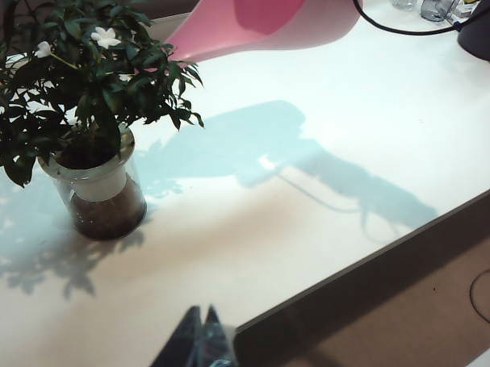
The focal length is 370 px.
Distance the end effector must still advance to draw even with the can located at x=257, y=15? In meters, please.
0.423 meters.

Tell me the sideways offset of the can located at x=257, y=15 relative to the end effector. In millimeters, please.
Right by 28 millimeters.

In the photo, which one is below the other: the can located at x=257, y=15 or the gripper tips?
The gripper tips.

